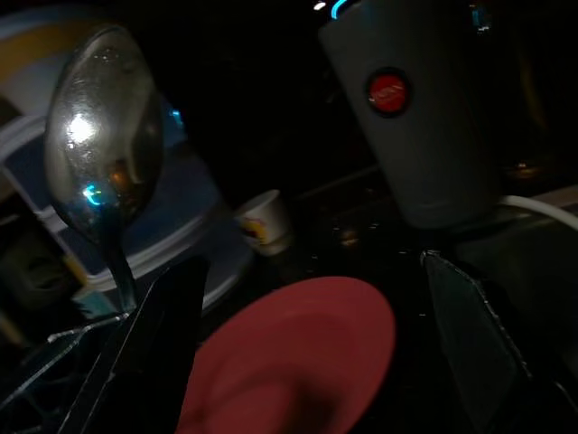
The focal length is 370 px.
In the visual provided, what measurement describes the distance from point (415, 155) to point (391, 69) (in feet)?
0.29

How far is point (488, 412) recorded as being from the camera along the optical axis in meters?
0.07

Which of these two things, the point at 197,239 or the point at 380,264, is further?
the point at 197,239

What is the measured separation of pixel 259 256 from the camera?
56.0 cm

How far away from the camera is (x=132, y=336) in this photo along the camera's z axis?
6.8 cm

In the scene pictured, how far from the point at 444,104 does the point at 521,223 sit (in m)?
0.15

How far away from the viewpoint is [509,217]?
1.239ft

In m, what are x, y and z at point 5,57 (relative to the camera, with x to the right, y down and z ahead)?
(-0.316, -0.161, 0.401)

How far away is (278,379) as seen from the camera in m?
0.27

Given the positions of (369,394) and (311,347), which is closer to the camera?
(369,394)

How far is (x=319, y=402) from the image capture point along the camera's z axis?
0.23 m

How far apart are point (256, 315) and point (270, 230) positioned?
18.0 centimetres

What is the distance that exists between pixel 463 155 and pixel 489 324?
32.1 centimetres

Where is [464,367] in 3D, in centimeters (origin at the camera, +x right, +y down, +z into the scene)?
(4.0, 3.7, 8.2)

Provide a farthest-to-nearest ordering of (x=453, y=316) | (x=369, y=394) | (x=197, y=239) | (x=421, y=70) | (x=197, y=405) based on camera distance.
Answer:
1. (x=197, y=239)
2. (x=421, y=70)
3. (x=197, y=405)
4. (x=369, y=394)
5. (x=453, y=316)

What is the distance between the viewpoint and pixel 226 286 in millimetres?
491

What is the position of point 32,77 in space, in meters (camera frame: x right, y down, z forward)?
(-0.299, -0.145, 0.416)

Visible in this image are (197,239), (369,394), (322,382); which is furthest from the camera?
(197,239)

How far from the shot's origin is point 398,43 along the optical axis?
329mm

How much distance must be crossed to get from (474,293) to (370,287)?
0.23m

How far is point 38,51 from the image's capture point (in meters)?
0.41

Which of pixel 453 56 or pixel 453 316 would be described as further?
pixel 453 56

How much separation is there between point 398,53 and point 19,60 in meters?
0.41
